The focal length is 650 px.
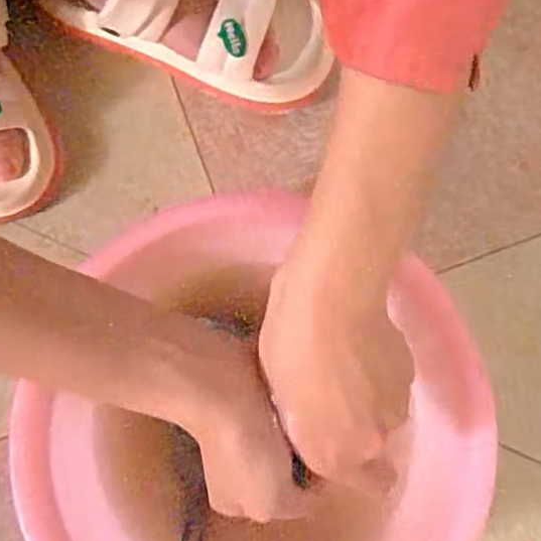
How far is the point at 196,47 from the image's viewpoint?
1.607 ft

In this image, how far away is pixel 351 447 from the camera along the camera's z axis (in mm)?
311

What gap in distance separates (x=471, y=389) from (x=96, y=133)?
348 millimetres

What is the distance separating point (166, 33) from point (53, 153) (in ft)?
0.428

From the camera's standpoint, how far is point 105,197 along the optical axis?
52.0cm

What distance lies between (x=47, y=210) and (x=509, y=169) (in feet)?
1.228

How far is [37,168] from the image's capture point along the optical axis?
1.638ft

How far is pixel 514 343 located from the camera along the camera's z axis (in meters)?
0.509

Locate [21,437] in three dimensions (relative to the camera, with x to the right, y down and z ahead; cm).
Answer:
(-15.0, 9.9, 40.1)

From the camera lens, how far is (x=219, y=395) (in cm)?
32.0

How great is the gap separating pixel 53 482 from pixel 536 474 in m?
0.335

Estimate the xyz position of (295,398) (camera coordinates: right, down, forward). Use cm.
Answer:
(1.2, 5.9, 31.3)

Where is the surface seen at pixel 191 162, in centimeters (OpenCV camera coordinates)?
(-6.5, -9.1, 53.2)

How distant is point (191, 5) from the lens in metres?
0.480

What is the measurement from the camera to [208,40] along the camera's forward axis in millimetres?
482

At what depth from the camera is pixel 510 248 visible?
0.523 m

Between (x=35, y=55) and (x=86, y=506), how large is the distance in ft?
1.139
